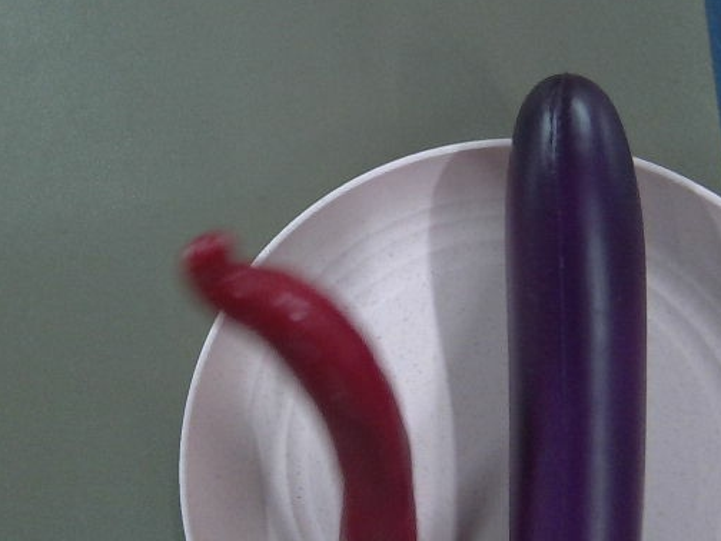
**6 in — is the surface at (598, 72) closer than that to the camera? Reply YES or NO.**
NO

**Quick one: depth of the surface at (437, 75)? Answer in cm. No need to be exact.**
Roughly 25 cm from the viewpoint.

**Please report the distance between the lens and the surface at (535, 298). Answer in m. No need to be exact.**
Somewhere near 0.19 m.

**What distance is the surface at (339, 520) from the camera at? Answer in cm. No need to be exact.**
Roughly 25 cm from the viewpoint.

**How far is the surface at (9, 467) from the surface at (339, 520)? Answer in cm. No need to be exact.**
About 15 cm, straight-line.

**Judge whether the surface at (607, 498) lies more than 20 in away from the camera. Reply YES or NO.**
NO

